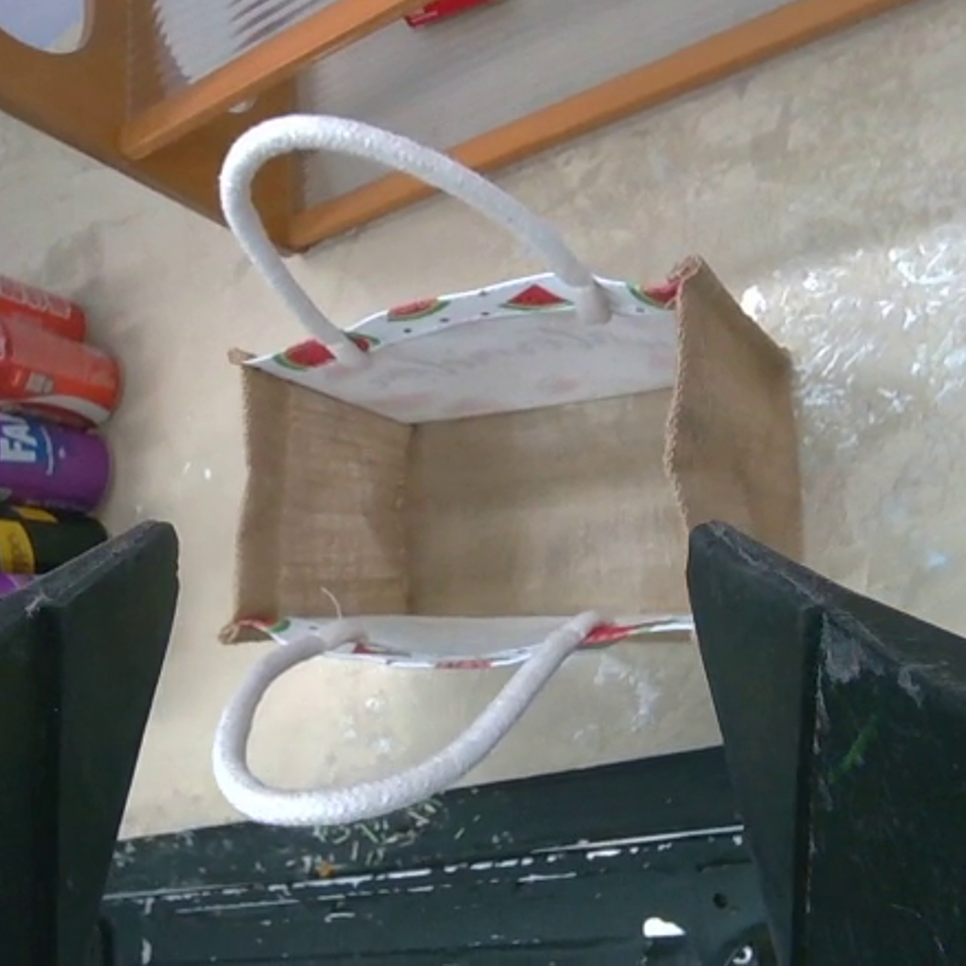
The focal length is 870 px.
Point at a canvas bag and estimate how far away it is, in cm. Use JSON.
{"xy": [485, 465], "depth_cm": 49.4}
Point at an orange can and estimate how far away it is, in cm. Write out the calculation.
Pixel: (20, 366)
Edges: (22, 409), (39, 329)
Span in the image = sqrt((39 - 22)^2 + (409 - 329)^2) = 82 px
True span: about 5.9 cm
Depth = focal length * true span / span in the image = 870 * 5.9 / 82 = 62.6 cm
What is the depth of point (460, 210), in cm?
53.5
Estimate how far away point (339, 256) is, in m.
0.579
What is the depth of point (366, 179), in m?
0.579
